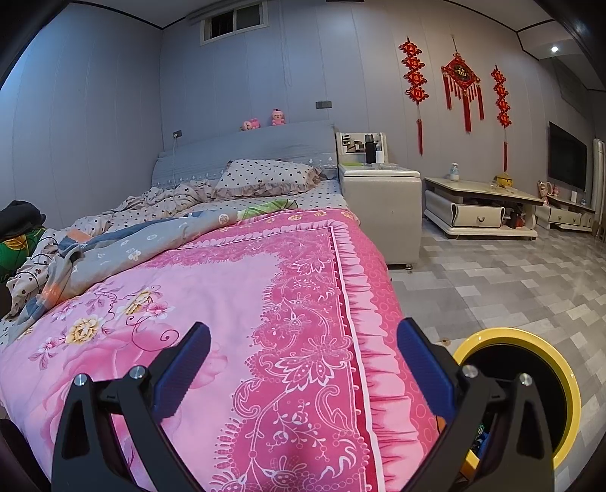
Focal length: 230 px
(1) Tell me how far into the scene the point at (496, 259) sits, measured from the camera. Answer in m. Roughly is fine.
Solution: Roughly 1.3 metres.
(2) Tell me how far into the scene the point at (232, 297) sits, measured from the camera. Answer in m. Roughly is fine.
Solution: Roughly 0.4 metres.
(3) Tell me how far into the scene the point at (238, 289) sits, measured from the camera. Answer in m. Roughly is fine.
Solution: Roughly 0.4 metres.
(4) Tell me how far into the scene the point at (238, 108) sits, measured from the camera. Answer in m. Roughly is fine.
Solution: Roughly 2.0 metres.
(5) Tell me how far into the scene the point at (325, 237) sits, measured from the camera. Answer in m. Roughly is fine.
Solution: Roughly 0.6 metres.
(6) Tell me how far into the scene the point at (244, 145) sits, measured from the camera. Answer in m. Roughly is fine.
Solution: Roughly 2.0 metres.
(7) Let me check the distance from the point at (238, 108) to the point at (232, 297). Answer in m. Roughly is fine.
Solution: Roughly 2.4 metres.
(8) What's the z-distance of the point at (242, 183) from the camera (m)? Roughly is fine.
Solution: Roughly 1.6 metres.
